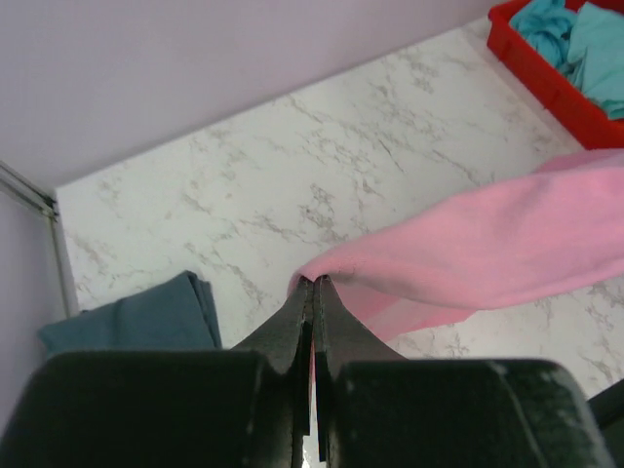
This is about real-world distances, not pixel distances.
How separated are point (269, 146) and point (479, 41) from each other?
0.510 metres

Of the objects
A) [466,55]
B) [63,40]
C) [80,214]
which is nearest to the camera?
[63,40]

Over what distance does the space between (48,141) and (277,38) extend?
16.89 inches

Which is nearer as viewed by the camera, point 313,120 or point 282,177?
point 282,177

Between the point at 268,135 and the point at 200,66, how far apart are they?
16.6 centimetres

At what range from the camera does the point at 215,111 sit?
2.425 feet

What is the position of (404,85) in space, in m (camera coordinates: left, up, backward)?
(-0.174, 0.303, -0.768)

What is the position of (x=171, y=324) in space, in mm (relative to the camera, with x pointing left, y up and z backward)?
(213, -129, -553)

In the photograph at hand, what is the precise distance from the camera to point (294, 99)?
2.521 feet

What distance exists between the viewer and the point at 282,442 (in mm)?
56

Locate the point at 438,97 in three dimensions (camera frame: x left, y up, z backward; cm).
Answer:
(-23.7, 27.0, -74.8)

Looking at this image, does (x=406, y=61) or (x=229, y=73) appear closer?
(x=229, y=73)

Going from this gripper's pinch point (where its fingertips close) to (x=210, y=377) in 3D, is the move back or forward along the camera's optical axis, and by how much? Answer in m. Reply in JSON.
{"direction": "back", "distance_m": 0.117}

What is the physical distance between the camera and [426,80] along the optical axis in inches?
30.34

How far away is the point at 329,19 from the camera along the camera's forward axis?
0.680 meters

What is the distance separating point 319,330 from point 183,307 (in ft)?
1.681

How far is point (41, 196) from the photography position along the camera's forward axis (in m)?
0.711

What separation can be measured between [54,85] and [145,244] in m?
0.275

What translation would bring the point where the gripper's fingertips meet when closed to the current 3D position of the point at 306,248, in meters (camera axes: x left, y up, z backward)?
(0.016, -0.002, -0.477)

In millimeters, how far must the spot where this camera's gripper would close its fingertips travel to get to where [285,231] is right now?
496

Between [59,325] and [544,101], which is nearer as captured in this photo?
[59,325]

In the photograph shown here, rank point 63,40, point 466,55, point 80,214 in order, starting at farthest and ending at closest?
point 466,55, point 80,214, point 63,40

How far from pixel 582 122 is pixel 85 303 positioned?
2.911 ft

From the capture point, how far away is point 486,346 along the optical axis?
543mm

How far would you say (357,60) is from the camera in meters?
0.788

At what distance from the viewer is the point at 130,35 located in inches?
21.99

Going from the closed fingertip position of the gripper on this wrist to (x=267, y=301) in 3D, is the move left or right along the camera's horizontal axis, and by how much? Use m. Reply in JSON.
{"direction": "left", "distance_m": 0.076}
